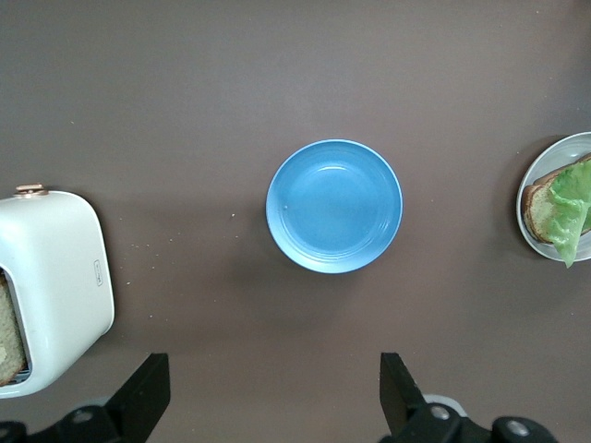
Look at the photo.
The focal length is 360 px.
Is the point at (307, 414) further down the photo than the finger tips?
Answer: yes
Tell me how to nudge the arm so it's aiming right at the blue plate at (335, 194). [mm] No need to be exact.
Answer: 64 to the right and 76 up
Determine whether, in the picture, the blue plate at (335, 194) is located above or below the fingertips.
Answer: above
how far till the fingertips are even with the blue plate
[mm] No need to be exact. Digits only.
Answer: 375
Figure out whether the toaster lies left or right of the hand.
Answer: left
